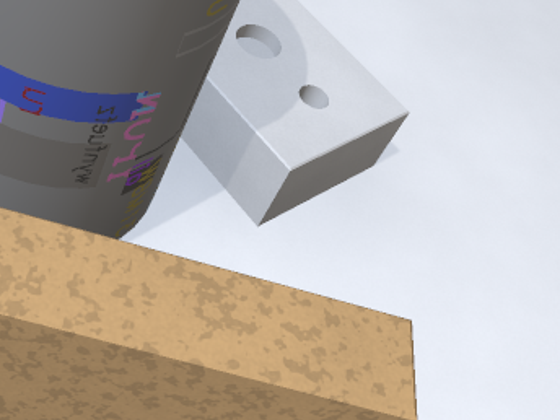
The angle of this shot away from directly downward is 44 deg.
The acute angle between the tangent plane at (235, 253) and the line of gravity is 90 deg.
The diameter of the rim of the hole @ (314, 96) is 1 cm.
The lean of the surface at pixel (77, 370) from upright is 0 deg.
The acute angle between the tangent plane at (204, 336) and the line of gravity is 90 deg.
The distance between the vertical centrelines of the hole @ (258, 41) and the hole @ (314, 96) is 2 cm.
